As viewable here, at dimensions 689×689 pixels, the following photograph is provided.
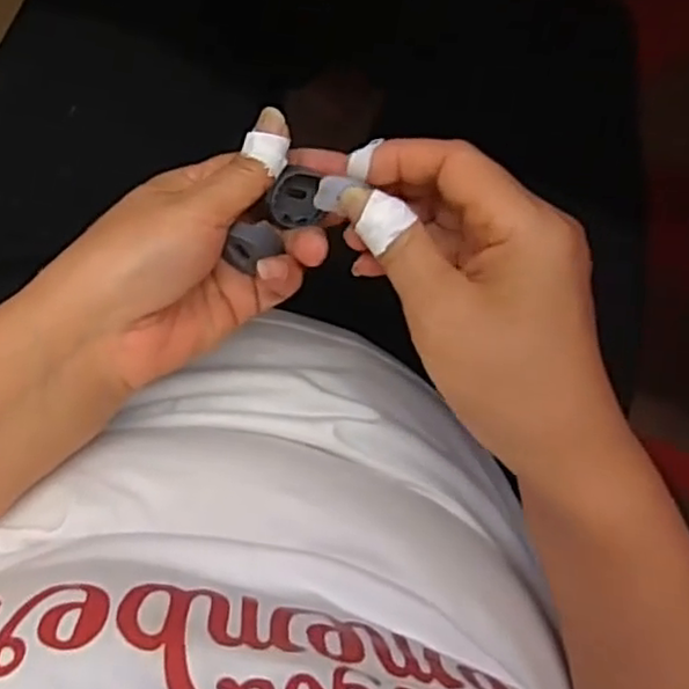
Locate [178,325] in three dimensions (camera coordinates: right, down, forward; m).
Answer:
(-0.066, -0.008, 0.296)

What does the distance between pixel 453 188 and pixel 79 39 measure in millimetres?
347

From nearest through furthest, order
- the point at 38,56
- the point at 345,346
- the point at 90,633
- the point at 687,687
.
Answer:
1. the point at 90,633
2. the point at 687,687
3. the point at 345,346
4. the point at 38,56

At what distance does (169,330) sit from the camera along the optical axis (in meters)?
0.29

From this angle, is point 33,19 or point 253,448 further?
point 33,19

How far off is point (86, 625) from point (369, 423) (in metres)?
0.16

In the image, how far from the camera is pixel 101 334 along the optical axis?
27.7 cm

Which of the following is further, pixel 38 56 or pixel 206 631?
pixel 38 56

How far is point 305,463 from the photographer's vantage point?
329 millimetres

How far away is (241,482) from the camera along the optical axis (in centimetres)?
31.5

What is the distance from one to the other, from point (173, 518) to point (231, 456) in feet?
0.12

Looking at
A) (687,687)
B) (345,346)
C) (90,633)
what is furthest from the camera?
(345,346)

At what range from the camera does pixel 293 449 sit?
0.33 m

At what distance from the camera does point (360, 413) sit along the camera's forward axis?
356mm

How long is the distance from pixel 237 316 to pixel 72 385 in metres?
0.08

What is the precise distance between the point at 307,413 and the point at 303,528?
0.176ft

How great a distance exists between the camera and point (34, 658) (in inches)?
8.30

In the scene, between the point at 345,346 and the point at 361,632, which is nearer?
the point at 361,632

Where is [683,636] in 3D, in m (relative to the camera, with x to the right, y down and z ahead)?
(0.116, 0.099, 0.307)

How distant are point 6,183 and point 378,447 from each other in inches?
11.72

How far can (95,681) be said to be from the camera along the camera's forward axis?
0.21 meters

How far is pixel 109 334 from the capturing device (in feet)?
0.91

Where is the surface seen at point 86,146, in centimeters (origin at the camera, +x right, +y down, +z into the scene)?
(-19.7, -15.0, 54.1)
